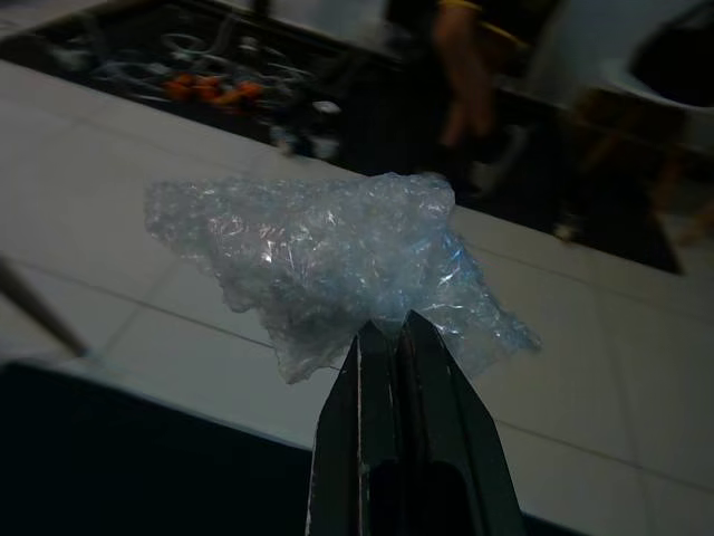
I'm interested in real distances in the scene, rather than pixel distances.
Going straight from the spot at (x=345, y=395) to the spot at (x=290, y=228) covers 5.4 centimetres.
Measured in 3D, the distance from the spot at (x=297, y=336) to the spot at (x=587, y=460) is 102.4 centimetres.
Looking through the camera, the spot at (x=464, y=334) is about 11.5 centimetres away.
